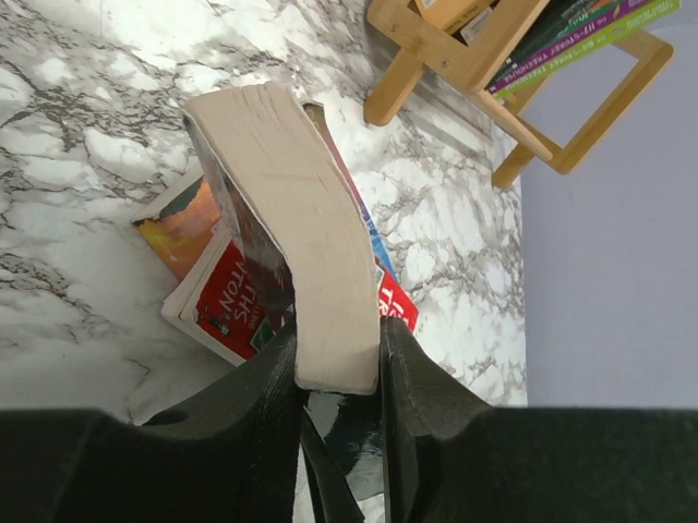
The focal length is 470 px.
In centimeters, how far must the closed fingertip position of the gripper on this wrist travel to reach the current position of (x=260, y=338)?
13.2

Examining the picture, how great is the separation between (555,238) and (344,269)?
0.810m

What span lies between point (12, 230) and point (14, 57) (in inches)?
3.15

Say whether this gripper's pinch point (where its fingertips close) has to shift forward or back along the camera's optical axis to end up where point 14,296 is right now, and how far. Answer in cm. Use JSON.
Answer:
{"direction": "forward", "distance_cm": 6.7}

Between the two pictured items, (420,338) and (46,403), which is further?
(420,338)

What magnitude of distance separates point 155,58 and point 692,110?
813 millimetres

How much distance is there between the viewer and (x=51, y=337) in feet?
0.743

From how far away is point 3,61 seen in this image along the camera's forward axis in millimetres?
218

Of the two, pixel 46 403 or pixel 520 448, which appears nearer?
pixel 520 448

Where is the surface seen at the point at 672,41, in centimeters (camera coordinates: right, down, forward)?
(53.5, -36.3, 75.7)

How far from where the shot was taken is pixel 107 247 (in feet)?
0.821

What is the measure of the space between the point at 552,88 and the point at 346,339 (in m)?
0.903

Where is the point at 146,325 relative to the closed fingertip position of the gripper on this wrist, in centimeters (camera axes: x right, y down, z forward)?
(-11.1, 1.5, 11.6)

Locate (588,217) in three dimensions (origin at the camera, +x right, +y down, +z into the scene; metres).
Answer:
(0.421, -0.078, 0.811)

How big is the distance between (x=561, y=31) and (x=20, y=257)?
16.62 inches

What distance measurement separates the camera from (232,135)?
13.1cm

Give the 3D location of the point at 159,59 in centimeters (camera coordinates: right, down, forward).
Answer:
(-11.0, -11.8, 28.1)

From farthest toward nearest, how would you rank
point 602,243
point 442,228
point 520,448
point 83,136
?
point 602,243 → point 442,228 → point 83,136 → point 520,448

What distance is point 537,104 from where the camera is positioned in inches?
34.70

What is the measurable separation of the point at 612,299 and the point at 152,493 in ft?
2.857

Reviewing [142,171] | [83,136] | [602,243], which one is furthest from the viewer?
[602,243]

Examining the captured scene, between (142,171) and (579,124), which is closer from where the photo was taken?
(142,171)

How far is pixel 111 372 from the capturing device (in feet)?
0.815

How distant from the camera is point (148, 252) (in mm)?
269

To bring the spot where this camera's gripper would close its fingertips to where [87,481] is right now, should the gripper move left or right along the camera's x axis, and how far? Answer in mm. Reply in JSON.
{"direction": "left", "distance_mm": 17}

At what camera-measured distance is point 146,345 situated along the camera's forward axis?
0.264 m

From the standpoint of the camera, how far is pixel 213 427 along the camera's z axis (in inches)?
2.59
